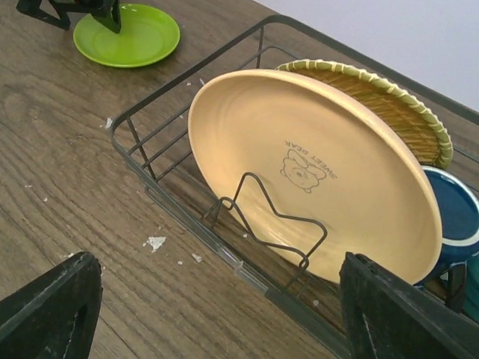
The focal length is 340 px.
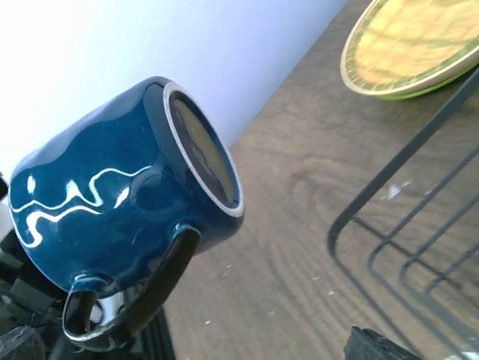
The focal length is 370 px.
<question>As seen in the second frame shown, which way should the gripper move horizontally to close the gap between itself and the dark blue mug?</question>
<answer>left</answer>
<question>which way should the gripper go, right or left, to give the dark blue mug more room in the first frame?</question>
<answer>left</answer>
